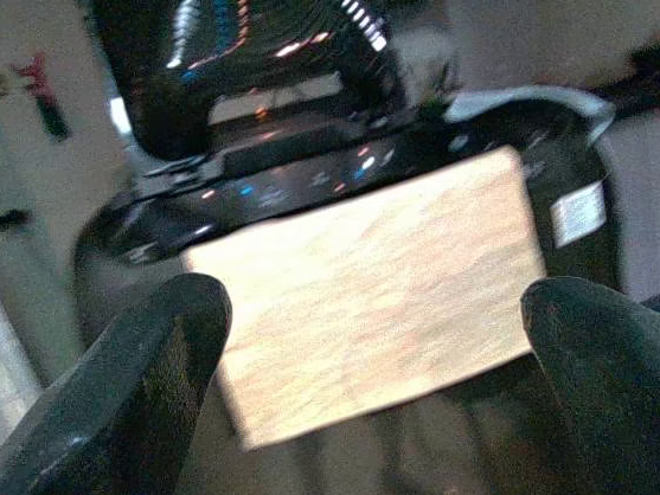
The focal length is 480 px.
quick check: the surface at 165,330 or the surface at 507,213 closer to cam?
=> The surface at 165,330 sits closer.
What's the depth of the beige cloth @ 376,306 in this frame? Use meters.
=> 0.416 m.
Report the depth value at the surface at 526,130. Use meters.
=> Its depth is about 0.478 m.
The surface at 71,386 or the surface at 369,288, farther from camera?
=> Looks like the surface at 369,288.
